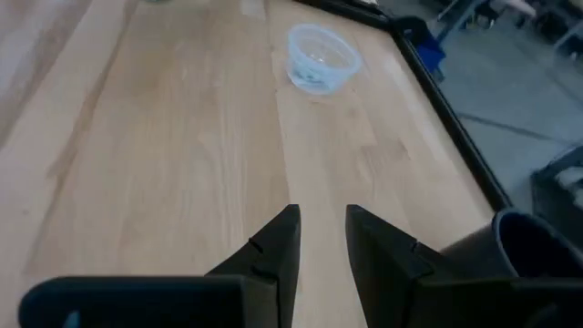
From the viewpoint of this photo, the point at 379,249 is 2.9 in away.
The z-distance from the camera to the point at 3,246 is 7.6 in.
The distance between the lens and the point at 548,121 is 122.6 in.
